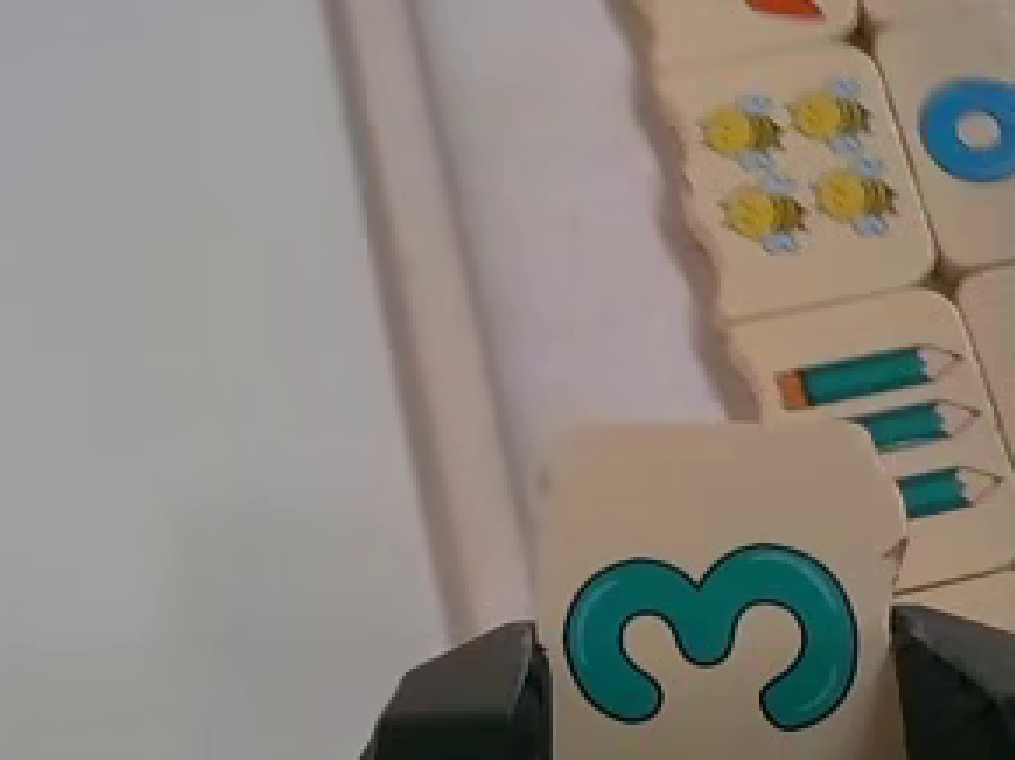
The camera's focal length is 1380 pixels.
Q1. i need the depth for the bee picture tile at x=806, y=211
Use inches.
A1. Roughly 6.6 in

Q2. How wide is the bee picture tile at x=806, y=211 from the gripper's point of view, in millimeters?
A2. Roughly 27 mm

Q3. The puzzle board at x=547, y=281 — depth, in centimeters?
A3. Roughly 16.8 cm

